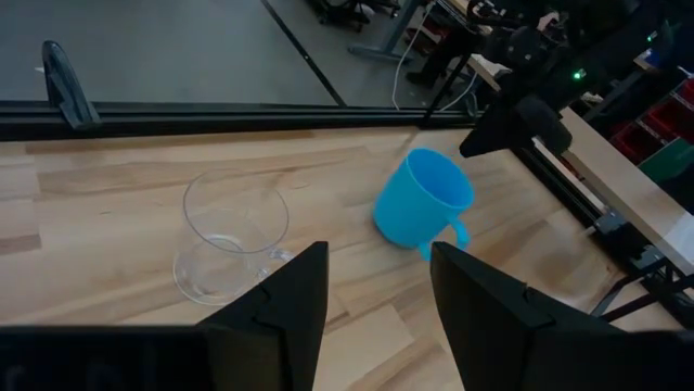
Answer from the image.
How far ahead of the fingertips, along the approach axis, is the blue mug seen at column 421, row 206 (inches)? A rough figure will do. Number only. 10
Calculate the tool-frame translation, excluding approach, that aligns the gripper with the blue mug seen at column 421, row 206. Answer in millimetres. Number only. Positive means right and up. [63, -77]
